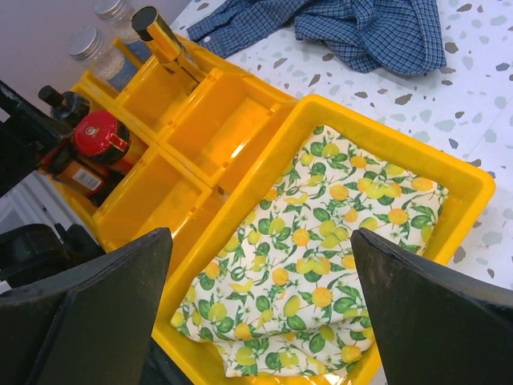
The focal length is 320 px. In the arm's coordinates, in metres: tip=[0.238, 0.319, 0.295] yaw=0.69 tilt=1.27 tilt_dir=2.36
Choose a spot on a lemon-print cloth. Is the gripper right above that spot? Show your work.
Lemon-print cloth: at (321, 265)
Going straight down, the gripper lands at: (324, 285)
Error right in the picture ≈ -0.004 m
Error up in the picture ≈ 0.022 m
Picture right, in the arm's axes = (cos(yaw), sin(yaw)) = (cos(0.69), sin(0.69)) = (0.771, 0.637)
Picture up, in the arm's axes = (-sin(yaw), cos(yaw)) = (-0.637, 0.771)
Move = error right · picture right + error up · picture up = -0.004 · (0.771, 0.637) + 0.022 · (-0.637, 0.771) = (-0.017, 0.014) m
New position = tip + move = (0.238, 0.319) + (-0.017, 0.014) = (0.221, 0.333) m
Length of the move = √((-0.017)² + 0.014²) = 0.022 m
Lined up (within 0.02 m)? 0.022 ≥ 0.02, so no
